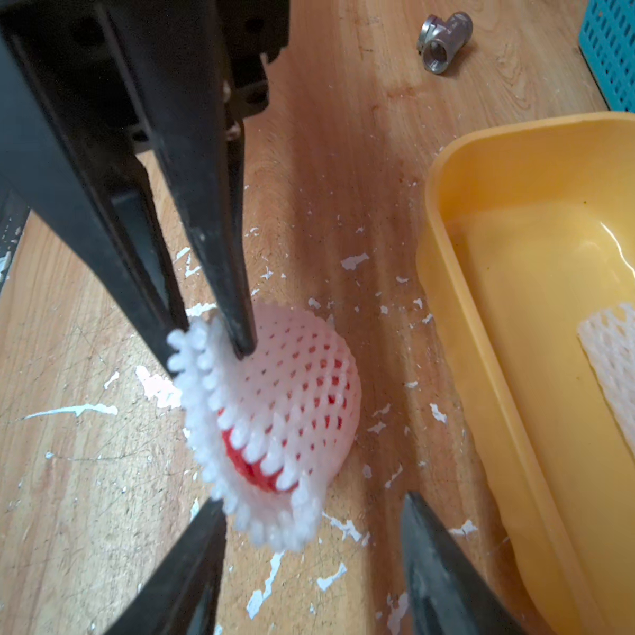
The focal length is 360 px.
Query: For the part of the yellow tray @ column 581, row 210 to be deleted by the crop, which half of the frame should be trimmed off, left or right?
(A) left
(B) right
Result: (B)
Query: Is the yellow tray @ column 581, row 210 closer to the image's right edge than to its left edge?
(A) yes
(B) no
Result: (A)
